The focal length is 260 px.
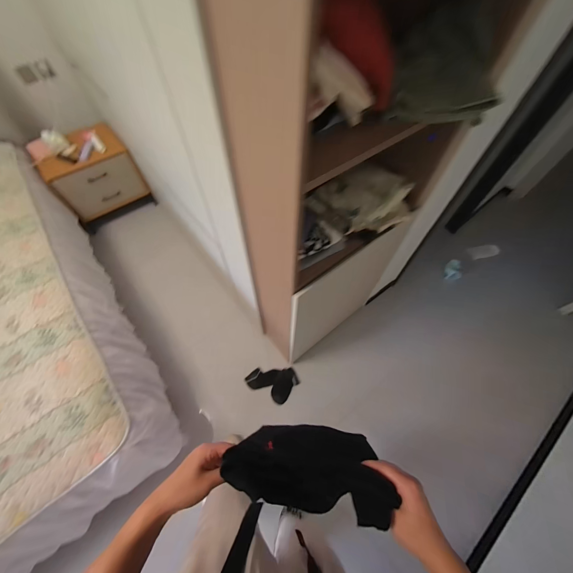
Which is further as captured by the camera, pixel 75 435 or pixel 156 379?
pixel 156 379

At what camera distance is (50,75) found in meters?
1.787

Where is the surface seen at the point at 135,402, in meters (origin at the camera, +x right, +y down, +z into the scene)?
(-0.521, 0.402, 0.888)

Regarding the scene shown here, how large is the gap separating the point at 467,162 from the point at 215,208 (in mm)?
953

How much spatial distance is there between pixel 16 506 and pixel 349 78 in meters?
1.276

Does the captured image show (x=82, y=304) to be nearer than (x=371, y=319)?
Yes

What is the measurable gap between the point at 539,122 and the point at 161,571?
2.367 metres

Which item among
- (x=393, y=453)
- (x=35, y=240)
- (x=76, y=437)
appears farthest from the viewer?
(x=393, y=453)

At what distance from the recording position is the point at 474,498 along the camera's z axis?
4.079ft

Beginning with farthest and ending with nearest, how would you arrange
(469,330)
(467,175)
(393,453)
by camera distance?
1. (393,453)
2. (469,330)
3. (467,175)

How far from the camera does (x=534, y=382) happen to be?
47.72 inches

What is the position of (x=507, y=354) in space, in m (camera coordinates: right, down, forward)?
(1.079, 0.333, 1.253)

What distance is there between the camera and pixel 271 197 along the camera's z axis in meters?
0.676

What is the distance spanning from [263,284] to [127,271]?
1.105m

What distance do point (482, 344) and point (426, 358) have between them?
31.2 cm

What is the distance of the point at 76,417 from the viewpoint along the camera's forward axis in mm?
800

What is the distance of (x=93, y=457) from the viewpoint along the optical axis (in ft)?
2.502

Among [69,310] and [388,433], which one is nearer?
[69,310]

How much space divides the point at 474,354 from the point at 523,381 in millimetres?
209

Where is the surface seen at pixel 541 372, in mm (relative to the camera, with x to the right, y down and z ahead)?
(1203, 406, 1211)

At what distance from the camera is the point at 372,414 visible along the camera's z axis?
1700 mm

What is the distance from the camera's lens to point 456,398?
1409 millimetres

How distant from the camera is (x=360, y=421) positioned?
1719 mm
